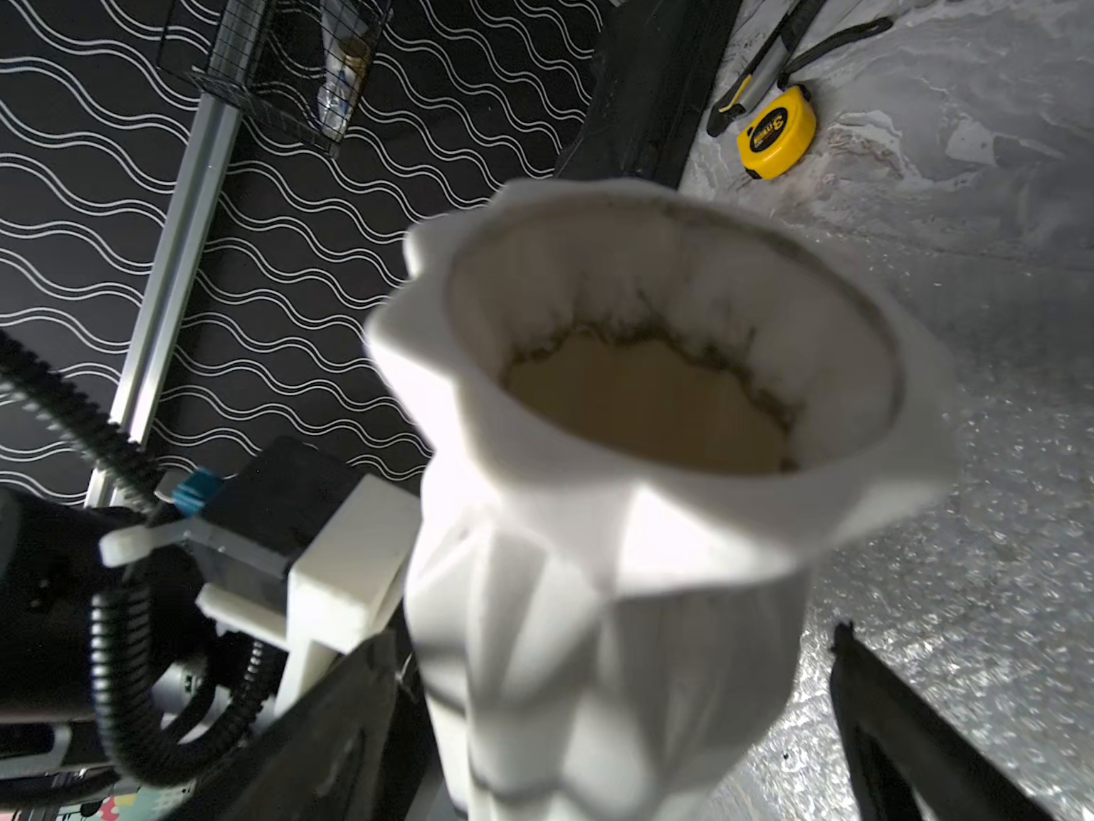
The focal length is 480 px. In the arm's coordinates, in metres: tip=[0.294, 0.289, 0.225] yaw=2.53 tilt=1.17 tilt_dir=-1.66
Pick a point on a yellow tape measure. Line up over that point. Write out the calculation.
Yellow tape measure: pixel (777, 131)
Going straight down, the gripper lands at: (973, 666)
Offset right in the picture ≈ -0.026 m
Offset up in the picture ≈ 0.341 m
Picture right, in the arm's axes = (cos(yaw), sin(yaw)) = (cos(2.53), sin(2.53)) = (-0.819, 0.574)
Picture up, in the arm's axes = (-sin(yaw), cos(yaw)) = (-0.574, -0.819)
Move = offset right × picture right + offset up × picture up = -0.026 × (-0.819, 0.574) + 0.341 × (-0.574, -0.819) = (-0.174, -0.294) m
Target = tip + move = (0.294, 0.289) + (-0.174, -0.294) = (0.120, -0.005) m
Distance to move = √((-0.174)² + (-0.294)²) = 0.342 m
Lined up already (within 0.02 m)? 0.342 ≥ 0.02, so no
